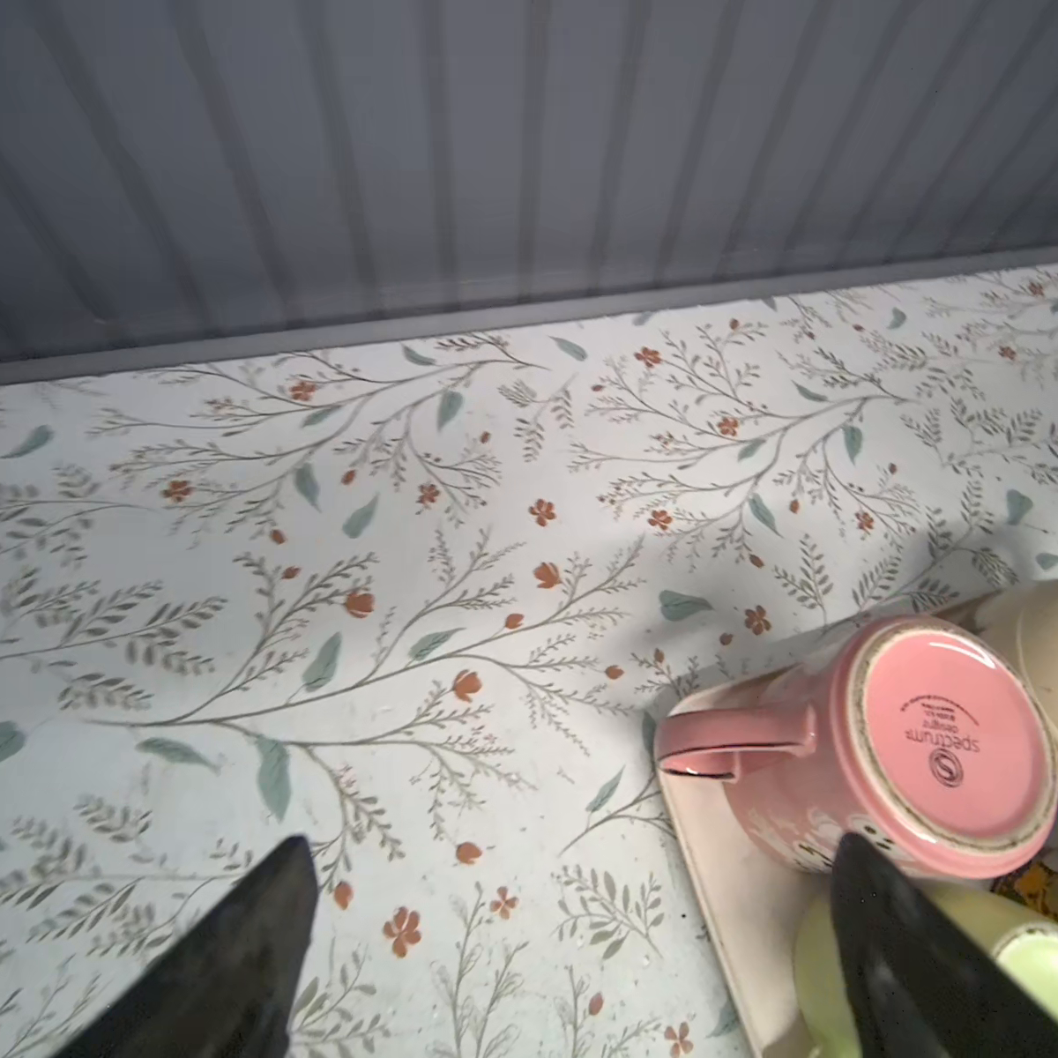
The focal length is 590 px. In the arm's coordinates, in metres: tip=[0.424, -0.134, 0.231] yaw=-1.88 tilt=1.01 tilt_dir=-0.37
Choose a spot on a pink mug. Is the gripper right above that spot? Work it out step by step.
Pink mug: at (890, 743)
Spot straight below the gripper: (523, 890)
Gap right in the image ~ 0.124 m
Gap up in the image ~ 0.040 m
Image right, in the arm's axes = (cos(yaw), sin(yaw)) = (cos(-1.88), sin(-1.88)) = (-0.304, -0.953)
Image up, in the arm's axes = (-sin(yaw), cos(yaw)) = (0.953, -0.304)
Move = gap right * image right + gap up * image up = 0.124 * (-0.304, -0.953) + 0.040 * (0.953, -0.304) = (0.000, -0.130) m
Goal = tip + move = (0.424, -0.134) + (0.000, -0.130) = (0.424, -0.264) m
Length of the move = sqrt(0.000**2 + (-0.130)**2) = 0.130 m
Lined up (within 0.02 m)? 0.130 >= 0.02, so no
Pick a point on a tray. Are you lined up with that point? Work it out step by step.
Tray: at (756, 894)
Spot straight below the gripper: (523, 890)
Gap right in the image ~ 0.113 m
Gap up in the image ~ -0.002 m
Image right, in the arm's axes = (cos(yaw), sin(yaw)) = (cos(-1.88), sin(-1.88)) = (-0.304, -0.953)
Image up, in the arm's axes = (-sin(yaw), cos(yaw)) = (0.953, -0.304)
Move = gap right * image right + gap up * image up = 0.113 * (-0.304, -0.953) + (-0.002) * (0.953, -0.304) = (-0.036, -0.107) m
Goal = tip + move = (0.424, -0.134) + (-0.036, -0.107) = (0.388, -0.241) m
Length of the move = sqrt((-0.036)**2 + (-0.107)**2) = 0.113 m
Lined up (within 0.02 m)? 0.113 >= 0.02, so no
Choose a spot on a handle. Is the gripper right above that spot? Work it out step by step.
Handle: at (714, 743)
Spot straight below the gripper: (523, 890)
Gap right in the image ~ 0.076 m
Gap up in the image ~ 0.048 m
Image right, in the arm's axes = (cos(yaw), sin(yaw)) = (cos(-1.88), sin(-1.88)) = (-0.304, -0.953)
Image up, in the arm's axes = (-sin(yaw), cos(yaw)) = (0.953, -0.304)
Move = gap right * image right + gap up * image up = 0.076 * (-0.304, -0.953) + 0.048 * (0.953, -0.304) = (0.023, -0.087) m
Goal = tip + move = (0.424, -0.134) + (0.023, -0.087) = (0.447, -0.221) m
Length of the move = sqrt(0.023**2 + (-0.087)**2) = 0.090 m
Lined up (within 0.02 m)? 0.090 >= 0.02, so no
